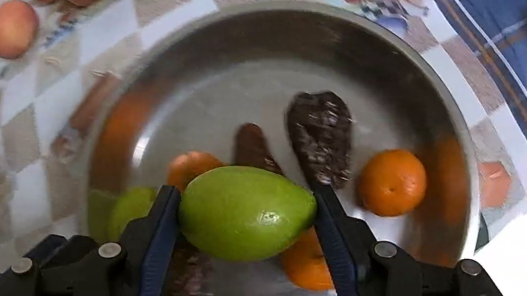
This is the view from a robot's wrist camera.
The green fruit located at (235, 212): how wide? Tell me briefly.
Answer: Probably around 0.046 meters.
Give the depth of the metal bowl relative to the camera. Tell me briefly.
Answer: About 0.204 meters from the camera.
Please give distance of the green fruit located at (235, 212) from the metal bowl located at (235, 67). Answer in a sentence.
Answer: It's about 0.122 meters.
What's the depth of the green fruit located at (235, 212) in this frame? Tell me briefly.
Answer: About 0.102 meters.
